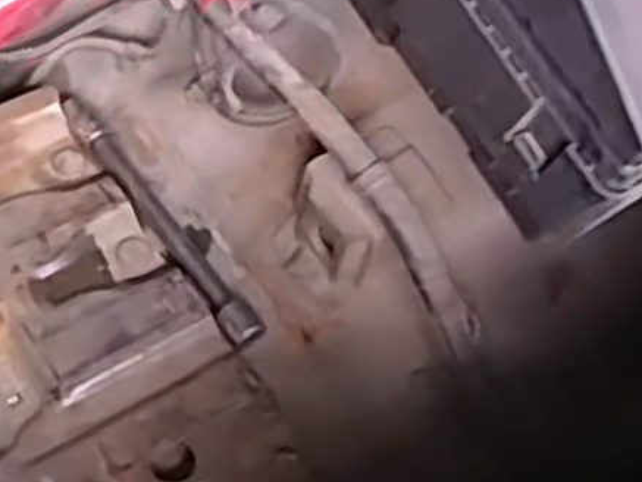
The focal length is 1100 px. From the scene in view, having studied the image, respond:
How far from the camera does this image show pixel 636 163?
37.0 centimetres

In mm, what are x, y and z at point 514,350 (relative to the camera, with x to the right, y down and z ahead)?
(87, 49, 501)

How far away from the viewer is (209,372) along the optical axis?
51.2 centimetres

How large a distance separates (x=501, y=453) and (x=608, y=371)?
0.060 m

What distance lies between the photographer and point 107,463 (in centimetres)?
47.3

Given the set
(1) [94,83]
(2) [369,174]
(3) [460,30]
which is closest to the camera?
(3) [460,30]

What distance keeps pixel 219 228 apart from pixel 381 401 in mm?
124

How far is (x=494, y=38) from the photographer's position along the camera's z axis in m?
0.393

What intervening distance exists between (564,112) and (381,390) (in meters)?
0.179

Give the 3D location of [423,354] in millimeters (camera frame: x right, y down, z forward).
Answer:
(47, 52, 505)

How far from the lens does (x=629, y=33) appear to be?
1.199ft

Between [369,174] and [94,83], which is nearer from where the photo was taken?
[369,174]

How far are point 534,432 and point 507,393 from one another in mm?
21

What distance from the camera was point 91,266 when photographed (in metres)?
0.532

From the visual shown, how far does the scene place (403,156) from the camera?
0.510 meters

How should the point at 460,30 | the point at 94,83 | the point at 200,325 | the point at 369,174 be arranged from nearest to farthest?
the point at 460,30 → the point at 369,174 → the point at 200,325 → the point at 94,83

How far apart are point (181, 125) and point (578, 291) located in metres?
0.214

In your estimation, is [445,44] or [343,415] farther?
[343,415]

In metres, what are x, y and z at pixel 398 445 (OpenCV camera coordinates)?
(0.036, 0.094, 0.504)

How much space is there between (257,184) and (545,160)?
0.194 meters

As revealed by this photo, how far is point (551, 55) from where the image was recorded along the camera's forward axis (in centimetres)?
37.9

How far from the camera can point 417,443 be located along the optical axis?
50.3cm

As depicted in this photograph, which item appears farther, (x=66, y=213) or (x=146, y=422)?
(x=66, y=213)
